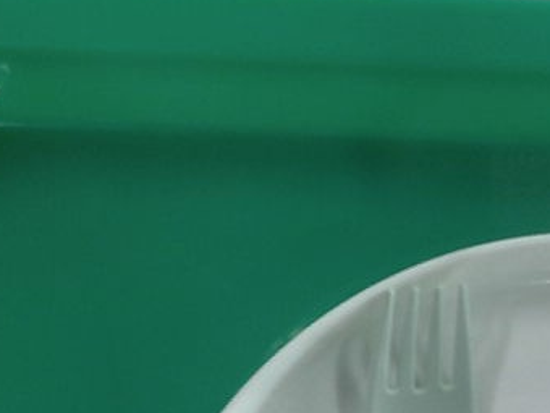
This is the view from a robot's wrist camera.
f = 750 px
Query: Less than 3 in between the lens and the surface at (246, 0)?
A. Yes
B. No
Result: B
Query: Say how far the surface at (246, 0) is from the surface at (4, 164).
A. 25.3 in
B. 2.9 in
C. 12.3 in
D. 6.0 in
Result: B
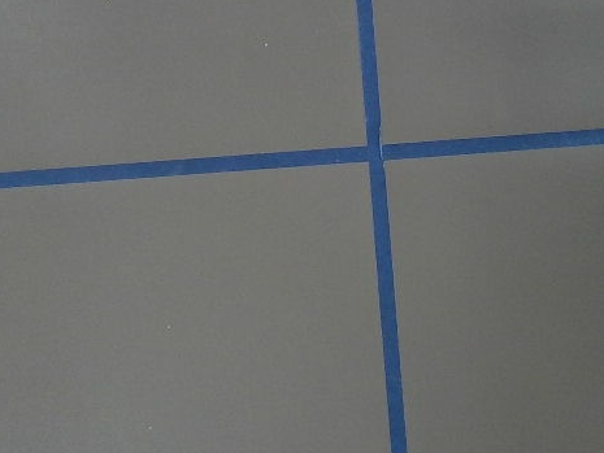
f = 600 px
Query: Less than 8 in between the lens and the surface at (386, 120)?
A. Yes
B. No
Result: B
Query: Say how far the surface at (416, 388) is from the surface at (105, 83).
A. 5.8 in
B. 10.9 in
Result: B
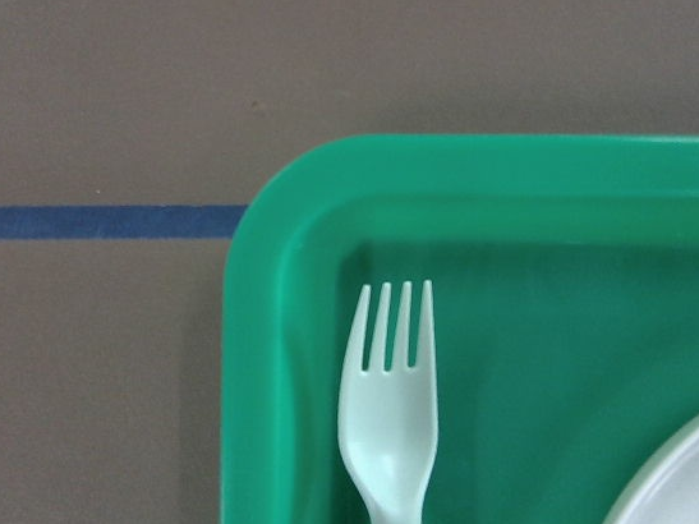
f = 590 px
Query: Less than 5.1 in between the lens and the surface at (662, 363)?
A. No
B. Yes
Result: A
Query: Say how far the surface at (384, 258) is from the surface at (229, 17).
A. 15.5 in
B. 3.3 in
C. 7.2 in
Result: B
